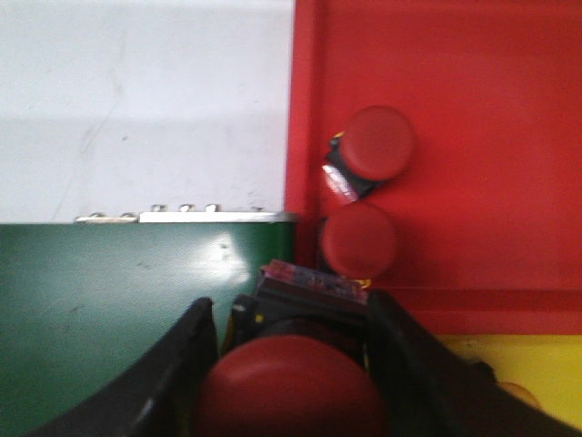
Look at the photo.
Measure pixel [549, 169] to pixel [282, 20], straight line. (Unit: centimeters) 20.8 centimeters
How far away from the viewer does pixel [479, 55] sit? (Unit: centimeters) 31.0 centimeters.
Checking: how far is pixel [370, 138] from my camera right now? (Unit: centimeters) Somewhere near 22.5 centimeters.
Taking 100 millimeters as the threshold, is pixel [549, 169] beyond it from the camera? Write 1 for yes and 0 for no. 1
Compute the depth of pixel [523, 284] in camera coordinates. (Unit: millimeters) It's about 291 millimeters away.
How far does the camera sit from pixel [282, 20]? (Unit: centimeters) Close to 31.4 centimeters.
